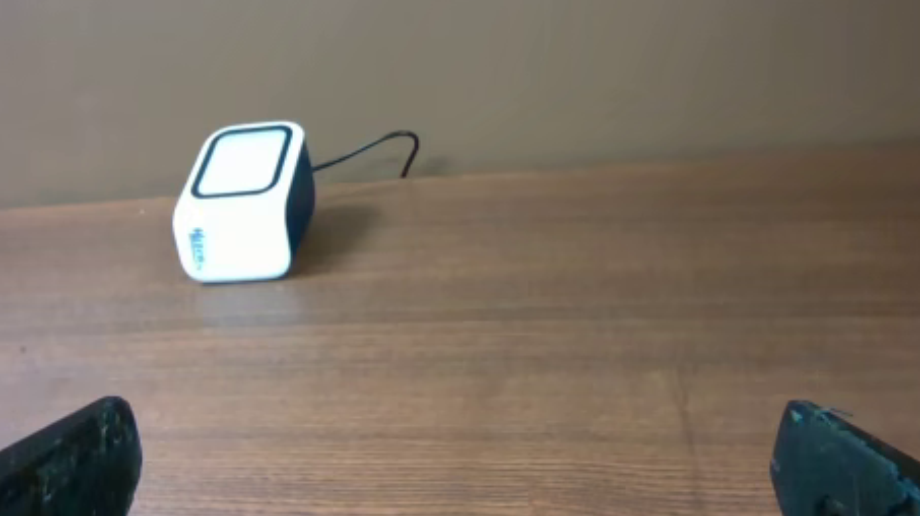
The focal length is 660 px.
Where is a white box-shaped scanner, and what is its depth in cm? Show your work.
Position in the image: (244, 210)
Edge pixels: (177, 202), (313, 202)
Size in the image = 313 - 177 = 136 px
True size ~ 10.3 cm
Distance = focal length * true size / size in the image = 660 * 10.3 / 136 = 50.0 cm
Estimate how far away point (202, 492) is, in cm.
32.7
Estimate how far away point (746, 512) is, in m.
0.281
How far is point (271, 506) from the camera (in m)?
0.314
